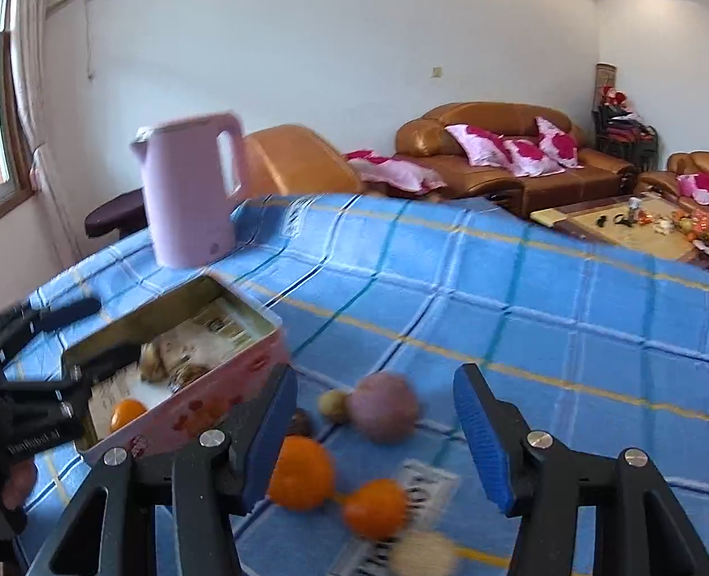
Give the depth of the point at (410, 44) relative to the camera. Use centimeters. Leave out the unit. 212
Give the depth of the point at (245, 44) relative to the camera. Use centimeters. Leave out the unit. 175
Give the depth of the point at (305, 103) relative to the camera. Use centimeters. Leave out the unit. 210
Give the depth of the point at (308, 190) relative to the camera. Use centimeters. Leave out the unit. 111
Give the depth of the point at (643, 306) relative to the camera. Use centimeters. Leave out the unit. 26
Give the depth of the point at (200, 312) relative to the camera. Use centimeters. Leave out the unit. 37
